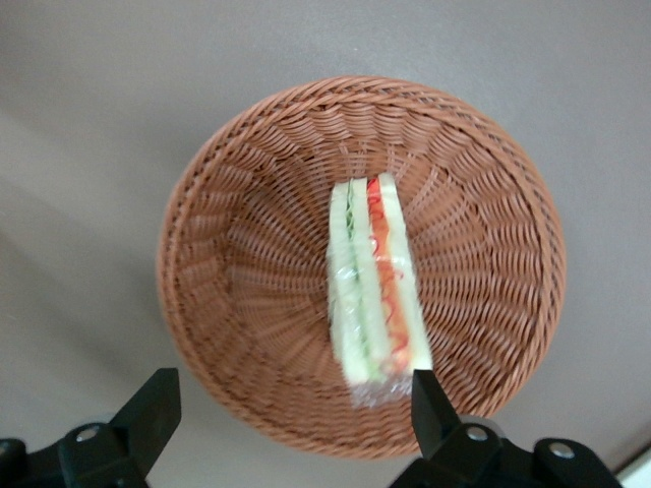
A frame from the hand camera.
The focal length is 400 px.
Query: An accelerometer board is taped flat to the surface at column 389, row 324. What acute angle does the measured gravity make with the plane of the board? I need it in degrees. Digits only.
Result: 39
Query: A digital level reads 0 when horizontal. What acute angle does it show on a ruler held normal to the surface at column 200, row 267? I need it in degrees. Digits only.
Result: 30
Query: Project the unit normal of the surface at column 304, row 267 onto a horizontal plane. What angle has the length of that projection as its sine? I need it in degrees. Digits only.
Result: 6
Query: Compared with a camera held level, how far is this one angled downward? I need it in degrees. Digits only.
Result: 74
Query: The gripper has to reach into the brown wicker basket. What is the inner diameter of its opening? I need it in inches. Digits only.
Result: 11
